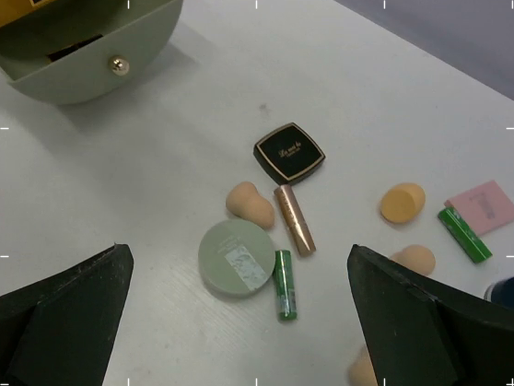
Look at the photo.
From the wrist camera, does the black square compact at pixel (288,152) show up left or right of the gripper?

right

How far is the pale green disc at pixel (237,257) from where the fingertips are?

205 millimeters

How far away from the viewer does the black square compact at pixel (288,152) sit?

421 millimeters

